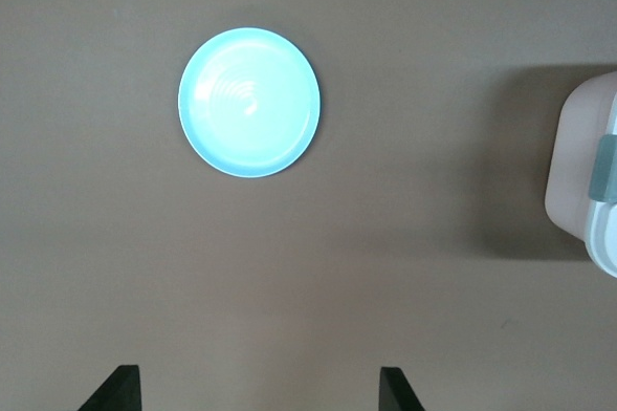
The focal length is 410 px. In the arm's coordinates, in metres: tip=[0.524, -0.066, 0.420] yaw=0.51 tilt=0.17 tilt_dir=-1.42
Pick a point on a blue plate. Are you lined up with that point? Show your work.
Blue plate: pixel (250, 103)
Going straight down, the gripper lands at: (295, 206)
Offset right in the picture ≈ -0.056 m
Offset up in the picture ≈ 0.140 m
Picture right, in the arm's axes = (cos(yaw), sin(yaw)) = (cos(0.51), sin(0.51)) = (0.873, 0.488)
Picture up, in the arm's axes = (-sin(yaw), cos(yaw)) = (-0.488, 0.873)
Move = offset right * picture right + offset up * picture up = -0.056 * (0.873, 0.488) + 0.140 * (-0.488, 0.873) = (-0.117, 0.095) m
New position = tip + move = (0.524, -0.066) + (-0.117, 0.095) = (0.407, 0.029) m
Distance to move = sqrt((-0.117)^2 + 0.095^2) = 0.151 m
Lined up (within 0.02 m)? 0.151 >= 0.02, so no
